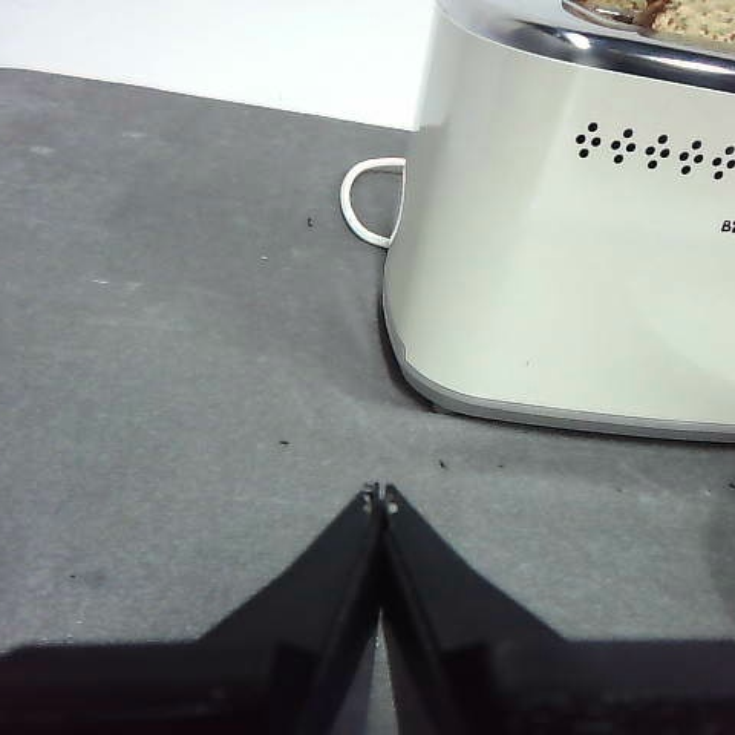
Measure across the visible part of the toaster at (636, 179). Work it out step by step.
Physical span ≈ 17.8 cm
Edges: (610, 430), (652, 33)
Span in the image = sqrt((652 - 610)^2 + (430 - 33)^2) = 399 px
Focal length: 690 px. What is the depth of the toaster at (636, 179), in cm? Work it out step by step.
Distance = focal length * physical span / span in the image = 690 * 17.8 / 399 = 30.8 cm
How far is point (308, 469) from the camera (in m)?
0.305
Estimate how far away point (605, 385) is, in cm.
32.4
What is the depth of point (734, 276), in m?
0.292
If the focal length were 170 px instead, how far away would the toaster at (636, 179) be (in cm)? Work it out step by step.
Distance = focal length * physical span / span in the image = 170 * 17.8 / 399 = 7.6 cm
